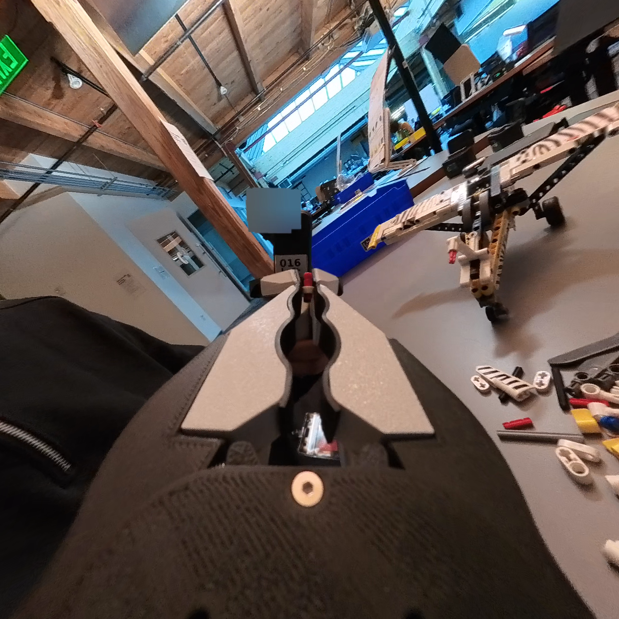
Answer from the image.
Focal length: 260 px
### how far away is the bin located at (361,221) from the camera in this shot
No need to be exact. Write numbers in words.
Sixty-one centimetres

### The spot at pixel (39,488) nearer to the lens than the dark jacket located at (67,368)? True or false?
True

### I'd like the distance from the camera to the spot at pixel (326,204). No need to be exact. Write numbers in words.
Two hundred fifty-eight centimetres

